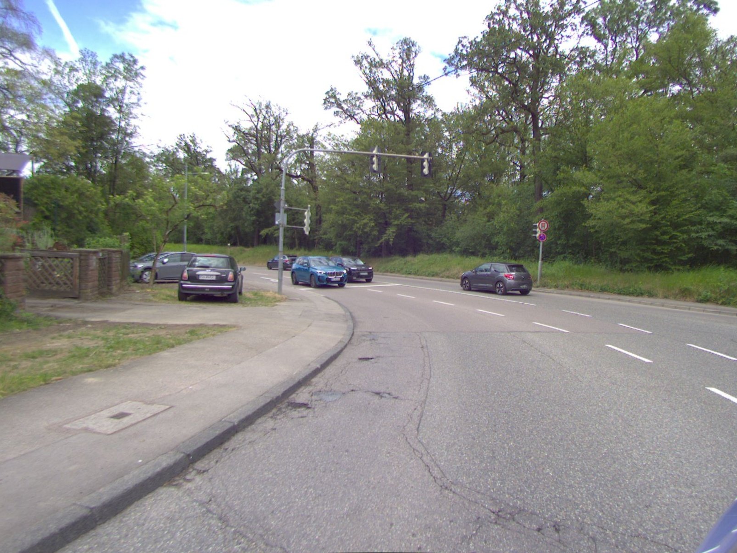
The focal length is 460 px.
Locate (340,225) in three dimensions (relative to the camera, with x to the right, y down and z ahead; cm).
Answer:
(-262, -465, 4343)

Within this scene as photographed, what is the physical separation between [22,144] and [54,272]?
13.6m

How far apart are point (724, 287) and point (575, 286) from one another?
6451 millimetres

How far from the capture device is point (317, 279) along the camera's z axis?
23.6 m

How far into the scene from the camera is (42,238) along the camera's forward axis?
48.7 ft

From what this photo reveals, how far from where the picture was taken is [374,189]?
42.2m

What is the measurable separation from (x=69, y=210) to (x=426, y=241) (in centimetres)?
3109

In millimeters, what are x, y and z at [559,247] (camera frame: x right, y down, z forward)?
(12870, -1851, 30352)

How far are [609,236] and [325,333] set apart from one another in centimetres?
2378

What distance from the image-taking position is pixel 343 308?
45.0ft

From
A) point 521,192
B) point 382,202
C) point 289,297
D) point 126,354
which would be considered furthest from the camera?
point 382,202

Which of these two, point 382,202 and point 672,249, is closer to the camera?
point 672,249

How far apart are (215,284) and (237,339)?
6.32 metres

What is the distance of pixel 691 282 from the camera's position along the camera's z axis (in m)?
17.9

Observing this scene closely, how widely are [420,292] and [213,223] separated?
49.0m

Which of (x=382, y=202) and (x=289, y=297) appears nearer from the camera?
(x=289, y=297)

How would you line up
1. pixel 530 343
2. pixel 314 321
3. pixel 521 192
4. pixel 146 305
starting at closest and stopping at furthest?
pixel 530 343 → pixel 314 321 → pixel 146 305 → pixel 521 192

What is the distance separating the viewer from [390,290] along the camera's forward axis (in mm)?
21447

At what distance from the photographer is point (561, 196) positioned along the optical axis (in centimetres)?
2791

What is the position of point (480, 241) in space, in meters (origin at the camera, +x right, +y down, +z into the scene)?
(9.26, -2.79, 37.31)

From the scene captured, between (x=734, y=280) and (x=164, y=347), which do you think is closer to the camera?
(x=164, y=347)

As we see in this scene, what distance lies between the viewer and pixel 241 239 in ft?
219

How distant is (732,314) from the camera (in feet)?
46.1
